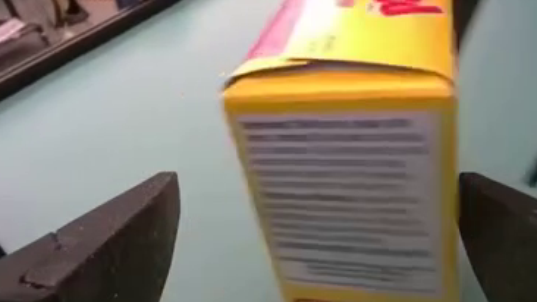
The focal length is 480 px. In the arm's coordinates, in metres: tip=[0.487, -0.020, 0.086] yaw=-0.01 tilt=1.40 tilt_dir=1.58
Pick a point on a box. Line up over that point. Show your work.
Box: at (341, 93)
Where the gripper would land: (319, 193)
Error right in the image ≈ 0.005 m
Error up in the image ≈ -0.016 m (as if seen from straight overhead; perspective puts the point's pixel above the landing spot)
Image right, in the arm's axes = (cos(yaw), sin(yaw)) = (cos(-0.01), sin(-0.01)) = (1.000, -0.010)
Image up, in the arm's axes = (-sin(yaw), cos(yaw)) = (0.010, 1.000)
Move = error right · image right + error up · image up = 0.005 · (1.000, -0.010) + (-0.016) · (0.010, 1.000) = (0.005, -0.016) m
Target = tip + move = (0.487, -0.020) + (0.005, -0.016) = (0.492, -0.036) m
Distance to move = √(0.005² + (-0.016)²) = 0.017 m
Lined up to begin with (within 0.02 m)? 0.017 < 0.02, so yes
